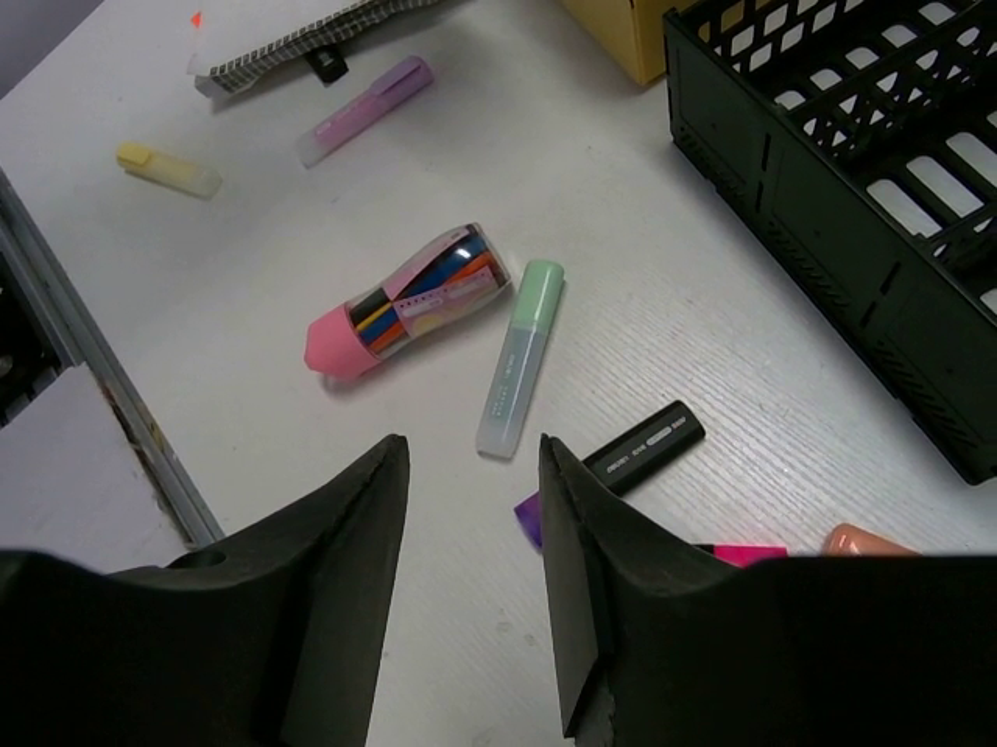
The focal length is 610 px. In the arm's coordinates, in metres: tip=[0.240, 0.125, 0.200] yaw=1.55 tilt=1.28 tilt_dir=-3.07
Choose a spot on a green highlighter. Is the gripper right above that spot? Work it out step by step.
Green highlighter: at (521, 358)
Where the gripper would land: (588, 544)
Error right in the image ≈ -0.031 m
Error up in the image ≈ 0.101 m
Image right, in the arm's axes = (cos(yaw), sin(yaw)) = (cos(1.55), sin(1.55)) = (0.021, 1.000)
Image up, in the arm's axes = (-sin(yaw), cos(yaw)) = (-1.000, 0.021)
Move = error right × image right + error up × image up = -0.031 × (0.021, 1.000) + 0.101 × (-1.000, 0.021) = (-0.102, -0.029) m
Target = tip + move = (0.240, 0.125) + (-0.102, -0.029) = (0.138, 0.096) m
Length of the move = √((-0.102)² + (-0.029)²) = 0.106 m
Lined up (within 0.02 m)? 0.106 ≥ 0.02, so no
